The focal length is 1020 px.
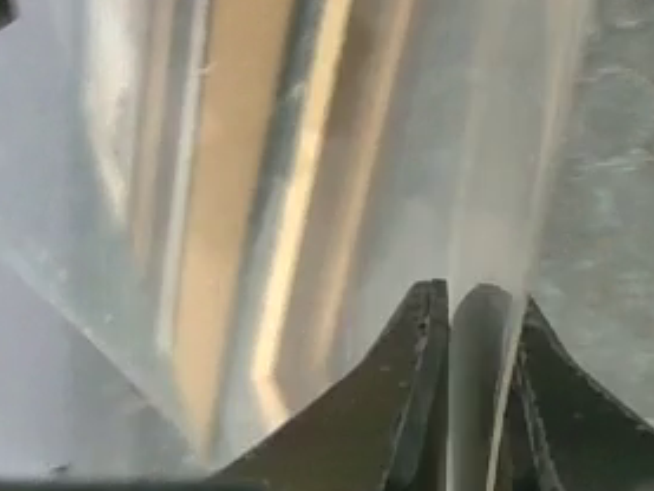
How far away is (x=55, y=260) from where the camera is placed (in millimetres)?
880

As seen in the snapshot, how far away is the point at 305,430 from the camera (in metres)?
0.09

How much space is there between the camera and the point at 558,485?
0.245 feet

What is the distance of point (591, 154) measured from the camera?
0.617 feet

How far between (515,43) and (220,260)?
22.3 centimetres

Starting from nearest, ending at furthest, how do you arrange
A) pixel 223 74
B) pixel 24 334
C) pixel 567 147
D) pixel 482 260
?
pixel 567 147 → pixel 482 260 → pixel 223 74 → pixel 24 334

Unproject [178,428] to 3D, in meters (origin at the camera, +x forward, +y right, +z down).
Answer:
(0.496, -0.066, 0.084)

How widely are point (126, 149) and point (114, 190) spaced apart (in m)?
0.04

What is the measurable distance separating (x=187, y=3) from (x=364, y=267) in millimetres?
207

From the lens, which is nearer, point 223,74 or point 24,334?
point 223,74

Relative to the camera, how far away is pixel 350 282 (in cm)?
29.9

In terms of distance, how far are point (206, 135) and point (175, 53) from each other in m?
0.06

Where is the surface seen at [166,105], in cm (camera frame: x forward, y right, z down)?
(49.0, -7.3, -6.6)

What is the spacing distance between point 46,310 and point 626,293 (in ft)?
2.53

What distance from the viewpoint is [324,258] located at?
12.50 inches

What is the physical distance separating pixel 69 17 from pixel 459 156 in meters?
0.62

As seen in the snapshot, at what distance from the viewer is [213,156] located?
0.42 metres

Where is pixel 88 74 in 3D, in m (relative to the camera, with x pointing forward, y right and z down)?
(0.704, -0.155, -0.115)

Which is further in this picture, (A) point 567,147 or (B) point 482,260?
(B) point 482,260

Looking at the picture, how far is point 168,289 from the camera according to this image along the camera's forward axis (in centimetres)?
48.9

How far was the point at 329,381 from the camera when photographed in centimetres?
31.6

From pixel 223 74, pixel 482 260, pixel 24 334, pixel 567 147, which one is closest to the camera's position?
pixel 567 147

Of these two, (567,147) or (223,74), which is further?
(223,74)
